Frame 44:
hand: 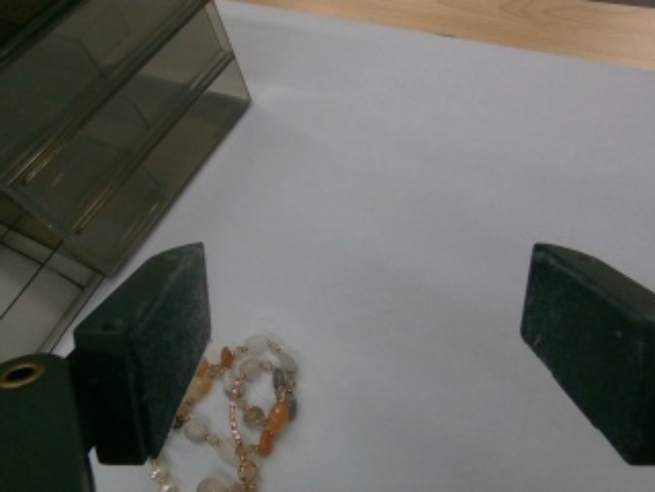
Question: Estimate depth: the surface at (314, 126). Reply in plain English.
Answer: Estimated at 9.9 inches.

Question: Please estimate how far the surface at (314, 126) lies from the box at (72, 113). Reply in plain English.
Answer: I'd say 4.8 inches.

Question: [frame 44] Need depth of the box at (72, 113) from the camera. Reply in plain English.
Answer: 6.8 inches.

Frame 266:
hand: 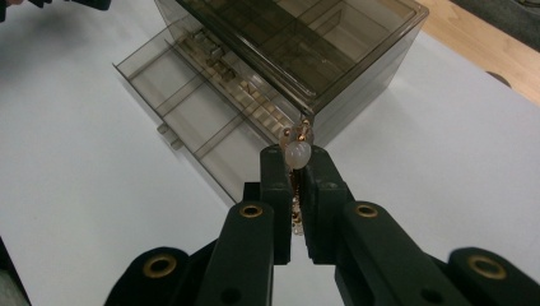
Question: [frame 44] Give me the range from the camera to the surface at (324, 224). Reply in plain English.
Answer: 8.4 inches or so.

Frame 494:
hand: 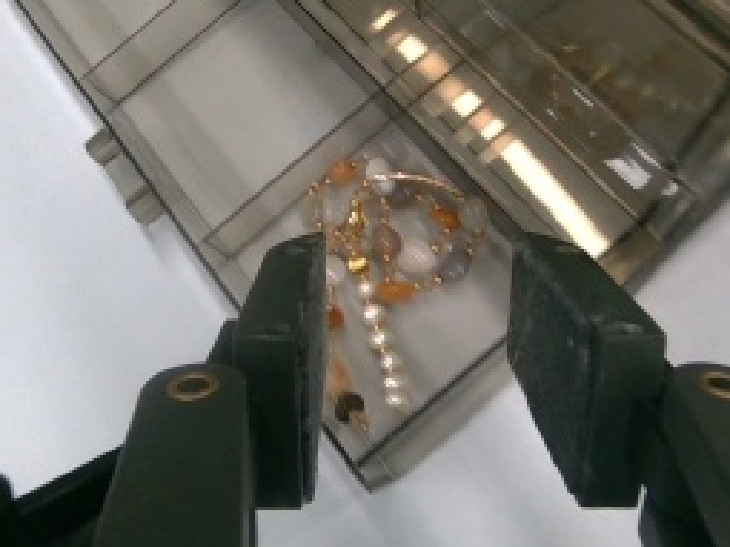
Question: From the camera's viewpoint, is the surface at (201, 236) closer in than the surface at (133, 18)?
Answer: Yes

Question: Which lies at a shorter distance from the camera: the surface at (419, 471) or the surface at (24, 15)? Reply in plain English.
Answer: The surface at (419, 471), it seems.

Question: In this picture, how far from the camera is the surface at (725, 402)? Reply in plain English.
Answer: 2.7 inches, roughly.

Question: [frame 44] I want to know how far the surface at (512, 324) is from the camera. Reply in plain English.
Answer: It's about 6.8 inches away.

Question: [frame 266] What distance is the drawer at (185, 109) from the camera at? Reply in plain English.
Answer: The depth is 12.3 inches.

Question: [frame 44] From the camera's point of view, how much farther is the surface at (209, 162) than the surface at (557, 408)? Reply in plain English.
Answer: Roughly 3.8 inches.

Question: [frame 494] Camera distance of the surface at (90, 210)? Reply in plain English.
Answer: The camera is 7.8 inches from the surface at (90, 210).

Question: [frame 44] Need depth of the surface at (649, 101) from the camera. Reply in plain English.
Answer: It's 8.7 inches away.

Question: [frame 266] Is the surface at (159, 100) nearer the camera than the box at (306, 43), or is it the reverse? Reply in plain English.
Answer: The closer one is the box at (306, 43).

